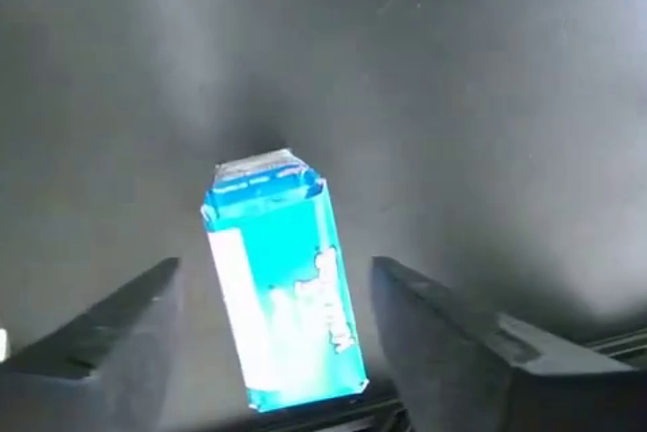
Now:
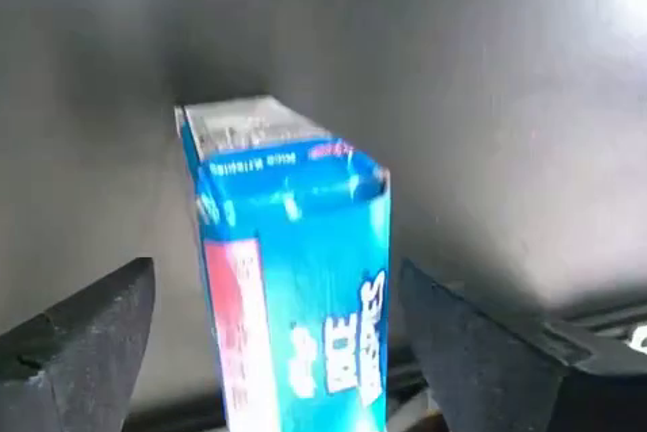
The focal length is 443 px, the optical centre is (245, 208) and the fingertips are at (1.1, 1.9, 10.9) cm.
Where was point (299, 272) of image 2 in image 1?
[270, 249]
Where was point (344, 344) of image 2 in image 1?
[312, 301]
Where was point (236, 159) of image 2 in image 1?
[231, 183]
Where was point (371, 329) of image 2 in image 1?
[330, 290]
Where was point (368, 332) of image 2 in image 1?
[329, 292]
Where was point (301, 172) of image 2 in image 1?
[269, 185]
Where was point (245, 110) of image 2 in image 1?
[260, 158]
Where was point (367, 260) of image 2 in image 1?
[317, 239]
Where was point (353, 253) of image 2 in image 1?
[306, 234]
